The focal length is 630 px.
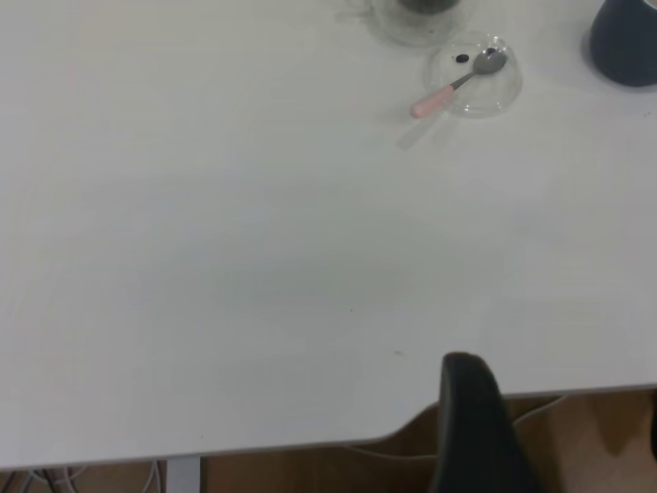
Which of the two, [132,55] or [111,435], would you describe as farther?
[132,55]

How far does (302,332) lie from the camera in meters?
0.48

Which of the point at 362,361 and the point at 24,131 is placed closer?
the point at 362,361

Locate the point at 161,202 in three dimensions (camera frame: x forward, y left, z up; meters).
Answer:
(0.523, 0.144, 0.042)

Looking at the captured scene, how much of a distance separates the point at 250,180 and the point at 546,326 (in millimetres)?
268

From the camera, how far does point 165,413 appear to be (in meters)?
0.45

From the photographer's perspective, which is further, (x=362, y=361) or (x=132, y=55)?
(x=132, y=55)

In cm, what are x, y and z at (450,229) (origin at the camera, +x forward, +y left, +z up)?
(52.2, -9.5, 2.0)

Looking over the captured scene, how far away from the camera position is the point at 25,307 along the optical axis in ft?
1.58

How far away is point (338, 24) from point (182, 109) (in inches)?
6.91

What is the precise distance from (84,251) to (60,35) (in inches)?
9.06

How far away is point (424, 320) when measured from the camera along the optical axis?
48.8 cm

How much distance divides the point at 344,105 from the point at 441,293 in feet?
0.65

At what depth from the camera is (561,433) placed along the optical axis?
116.7 cm

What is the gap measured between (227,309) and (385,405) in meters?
0.14

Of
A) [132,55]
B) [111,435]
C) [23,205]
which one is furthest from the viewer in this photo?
[132,55]

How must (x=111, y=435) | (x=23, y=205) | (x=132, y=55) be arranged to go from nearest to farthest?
(x=111, y=435) < (x=23, y=205) < (x=132, y=55)

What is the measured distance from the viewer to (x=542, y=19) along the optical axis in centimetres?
62.4

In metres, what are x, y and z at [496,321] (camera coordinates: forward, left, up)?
(0.490, -0.125, -0.053)

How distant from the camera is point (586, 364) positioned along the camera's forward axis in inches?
18.87

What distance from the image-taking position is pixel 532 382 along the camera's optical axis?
1.547 feet

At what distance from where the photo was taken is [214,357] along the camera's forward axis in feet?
1.54

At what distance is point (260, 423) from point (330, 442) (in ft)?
0.17
